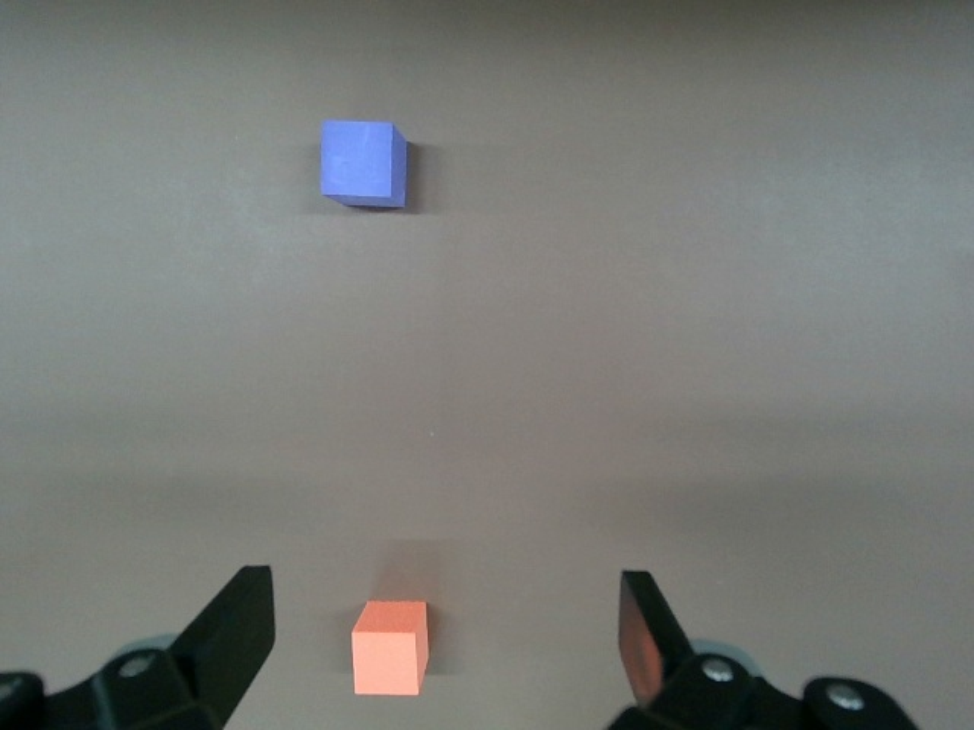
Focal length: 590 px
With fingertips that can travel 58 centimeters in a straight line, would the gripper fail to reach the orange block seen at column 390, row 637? No.
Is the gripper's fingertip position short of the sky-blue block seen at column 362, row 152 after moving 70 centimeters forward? No.
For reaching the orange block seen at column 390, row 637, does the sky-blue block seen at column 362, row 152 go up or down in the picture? Down.
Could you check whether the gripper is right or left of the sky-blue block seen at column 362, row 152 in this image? Right.
